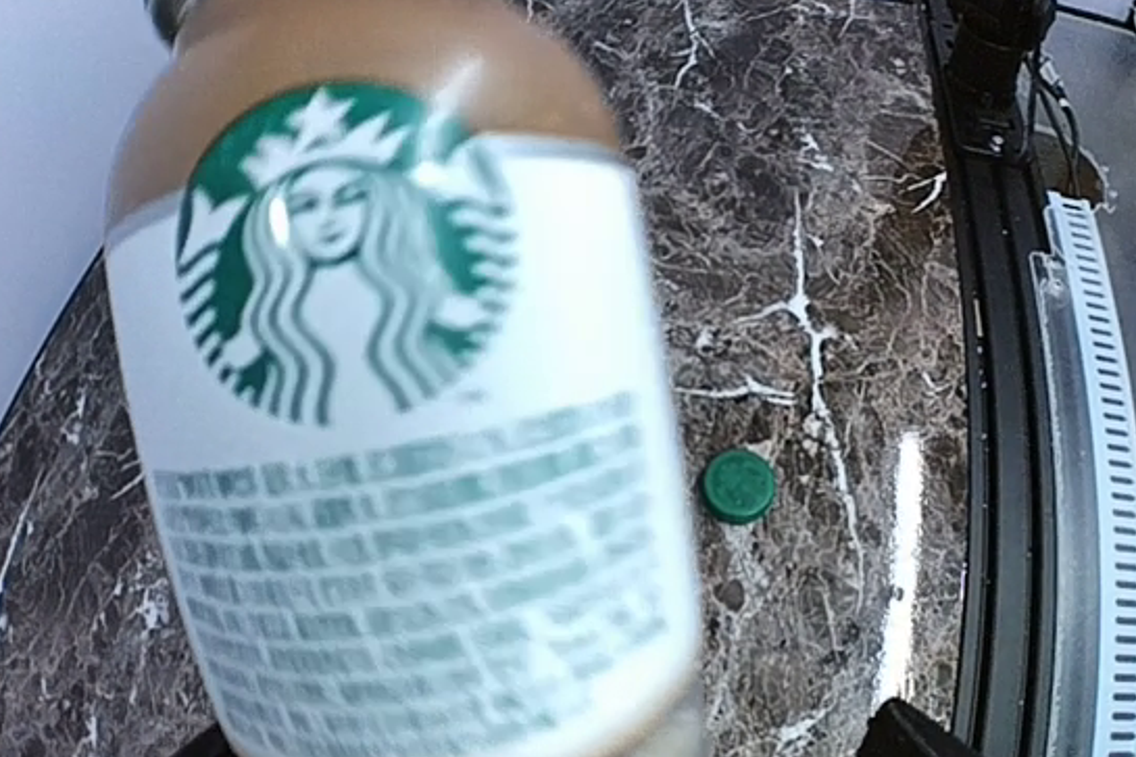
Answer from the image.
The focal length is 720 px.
The vertical direction in the picture that takes the green cap near (x=738, y=478) to the coffee bottle is up.
In this shot, the vertical image direction of the white label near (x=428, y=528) with respect to the coffee bottle is down.
Left/right direction to push the white label to the green cap near (x=738, y=478): right.
Which way the coffee bottle moves to reach the green cap near (x=738, y=478), left or right in the image: right.
toward the white label, the camera-relative depth direction for the green cap near (x=738, y=478): closer
